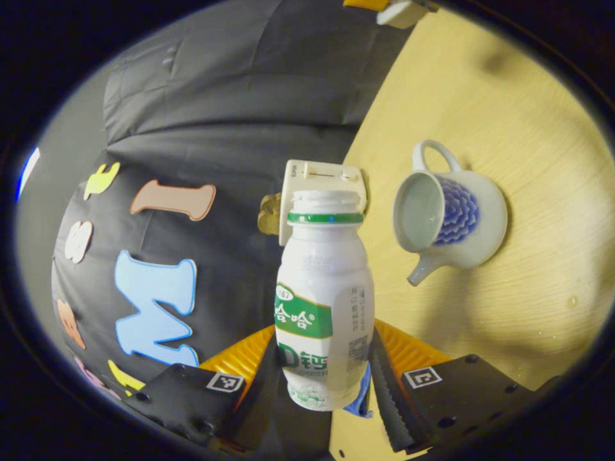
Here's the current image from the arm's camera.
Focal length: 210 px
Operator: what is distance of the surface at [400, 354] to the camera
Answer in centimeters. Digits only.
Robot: 8.3
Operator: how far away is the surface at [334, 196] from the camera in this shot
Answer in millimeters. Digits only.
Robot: 92
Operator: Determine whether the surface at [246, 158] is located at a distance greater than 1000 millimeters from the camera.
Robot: no
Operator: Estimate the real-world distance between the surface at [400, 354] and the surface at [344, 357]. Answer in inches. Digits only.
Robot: 1.2
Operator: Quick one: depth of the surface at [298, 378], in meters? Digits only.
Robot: 0.097
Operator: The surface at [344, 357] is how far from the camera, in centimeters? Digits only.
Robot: 9.1
